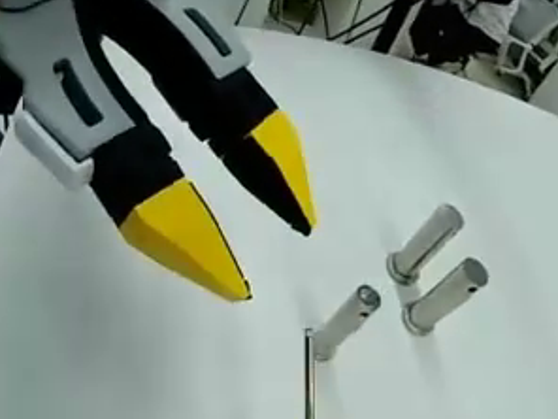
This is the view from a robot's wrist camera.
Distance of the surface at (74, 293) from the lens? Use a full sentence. From where the picture was taken, the surface at (74, 293) is about 19.9 cm away.
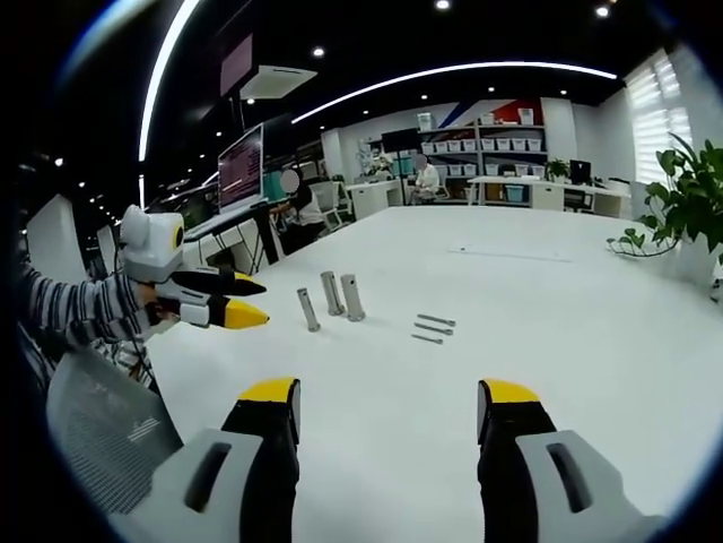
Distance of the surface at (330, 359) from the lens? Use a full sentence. From where the picture was taken, the surface at (330, 359) is about 26.5 cm away.
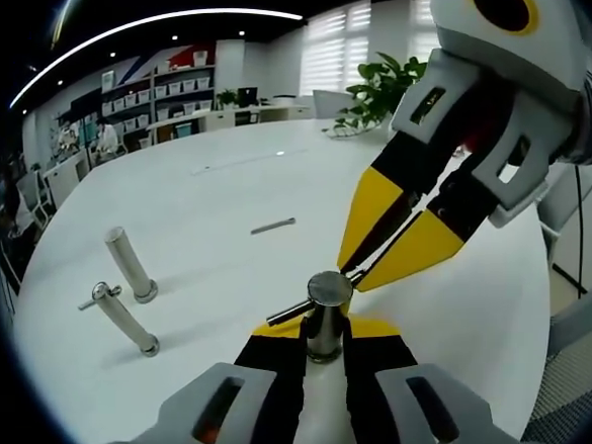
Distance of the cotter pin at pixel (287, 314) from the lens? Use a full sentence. From where the picture was taken, the cotter pin at pixel (287, 314) is about 8.1 cm away.
